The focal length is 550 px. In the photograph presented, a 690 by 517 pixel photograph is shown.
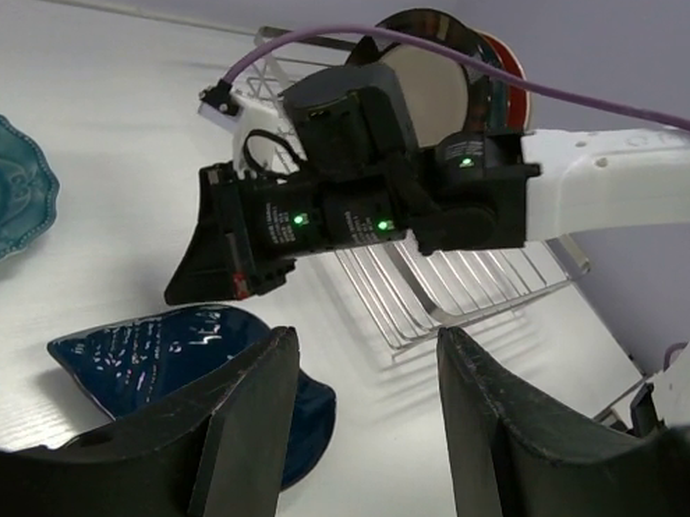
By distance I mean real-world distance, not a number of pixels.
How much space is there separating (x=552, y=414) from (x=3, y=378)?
0.399 metres

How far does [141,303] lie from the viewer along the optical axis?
46.3cm

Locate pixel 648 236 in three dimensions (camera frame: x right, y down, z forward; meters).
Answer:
(0.457, -0.034, 0.785)

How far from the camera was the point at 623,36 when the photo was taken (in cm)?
77.5

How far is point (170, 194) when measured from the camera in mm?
554

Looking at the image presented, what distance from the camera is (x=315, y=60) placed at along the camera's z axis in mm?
863

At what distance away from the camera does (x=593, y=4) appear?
803mm

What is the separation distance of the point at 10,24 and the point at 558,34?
740 millimetres

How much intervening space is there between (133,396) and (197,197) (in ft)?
0.800

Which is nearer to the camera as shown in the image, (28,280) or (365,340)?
(28,280)

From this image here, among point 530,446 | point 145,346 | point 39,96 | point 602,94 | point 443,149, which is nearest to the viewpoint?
point 530,446

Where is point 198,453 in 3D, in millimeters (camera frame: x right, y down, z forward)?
(-20, 26, 74)

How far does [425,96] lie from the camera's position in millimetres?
630

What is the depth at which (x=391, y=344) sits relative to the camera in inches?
22.24

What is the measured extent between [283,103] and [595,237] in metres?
0.676

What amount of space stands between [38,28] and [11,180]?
0.787 ft

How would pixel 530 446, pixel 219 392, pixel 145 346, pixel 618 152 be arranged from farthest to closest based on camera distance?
1. pixel 145 346
2. pixel 618 152
3. pixel 219 392
4. pixel 530 446

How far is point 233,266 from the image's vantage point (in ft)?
1.293

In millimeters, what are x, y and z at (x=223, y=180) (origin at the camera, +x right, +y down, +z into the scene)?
(-83, -53, 385)

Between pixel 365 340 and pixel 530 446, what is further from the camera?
pixel 365 340

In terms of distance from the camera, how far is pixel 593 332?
30.75 inches

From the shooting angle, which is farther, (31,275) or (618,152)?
(31,275)

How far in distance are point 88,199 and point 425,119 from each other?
364 mm
